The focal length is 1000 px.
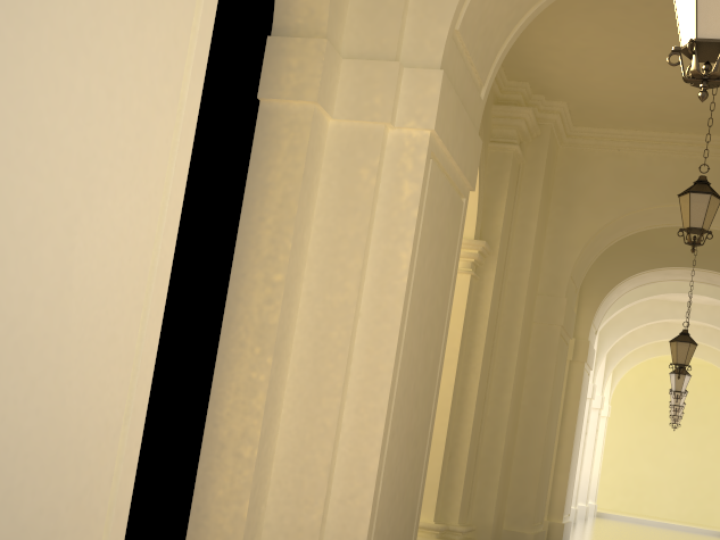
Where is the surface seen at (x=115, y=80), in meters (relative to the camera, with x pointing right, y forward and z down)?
(-0.78, 3.36, -0.60)

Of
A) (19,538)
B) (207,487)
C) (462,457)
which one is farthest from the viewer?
(462,457)

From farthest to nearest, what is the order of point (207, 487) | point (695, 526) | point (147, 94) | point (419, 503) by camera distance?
point (695, 526), point (419, 503), point (207, 487), point (147, 94)

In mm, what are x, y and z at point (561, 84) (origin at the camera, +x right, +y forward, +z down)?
(2749, 13748, -2505)

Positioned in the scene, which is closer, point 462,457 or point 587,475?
point 462,457

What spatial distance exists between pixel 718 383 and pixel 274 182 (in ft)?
118

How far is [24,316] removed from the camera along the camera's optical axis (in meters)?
3.00

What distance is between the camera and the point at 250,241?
6.73 m

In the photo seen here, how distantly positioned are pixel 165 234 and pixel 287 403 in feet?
10.5

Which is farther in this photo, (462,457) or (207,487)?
(462,457)

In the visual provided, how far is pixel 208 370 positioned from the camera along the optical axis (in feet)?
21.5

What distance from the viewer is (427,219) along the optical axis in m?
7.10

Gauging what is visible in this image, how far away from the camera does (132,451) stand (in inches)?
143

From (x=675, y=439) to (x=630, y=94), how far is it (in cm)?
2847

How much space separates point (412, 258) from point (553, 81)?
25.0 ft

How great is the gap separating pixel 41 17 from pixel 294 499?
4.26m

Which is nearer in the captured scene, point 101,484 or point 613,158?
point 101,484

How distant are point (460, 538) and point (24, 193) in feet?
36.0

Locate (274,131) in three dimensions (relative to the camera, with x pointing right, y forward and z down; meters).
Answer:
(-0.56, 6.85, -0.91)

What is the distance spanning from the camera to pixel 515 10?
8.05 meters

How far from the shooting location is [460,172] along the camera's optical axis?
7797mm

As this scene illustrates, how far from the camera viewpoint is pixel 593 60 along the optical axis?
12.8m

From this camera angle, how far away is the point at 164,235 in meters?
3.72
